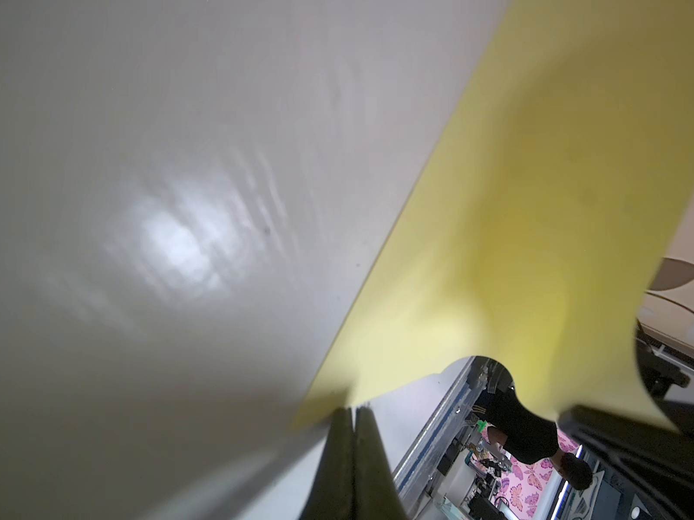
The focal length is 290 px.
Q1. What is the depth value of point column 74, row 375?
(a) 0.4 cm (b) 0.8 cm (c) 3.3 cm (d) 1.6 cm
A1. c

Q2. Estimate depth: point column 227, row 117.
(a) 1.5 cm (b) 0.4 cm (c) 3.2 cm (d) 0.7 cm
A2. c

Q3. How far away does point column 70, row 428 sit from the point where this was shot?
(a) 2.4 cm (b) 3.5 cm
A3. b

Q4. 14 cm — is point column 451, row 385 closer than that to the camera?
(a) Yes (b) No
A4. b

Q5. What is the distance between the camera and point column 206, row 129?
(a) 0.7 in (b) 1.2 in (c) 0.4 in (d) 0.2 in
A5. b

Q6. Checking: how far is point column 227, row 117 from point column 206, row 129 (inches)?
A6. 0.1 in

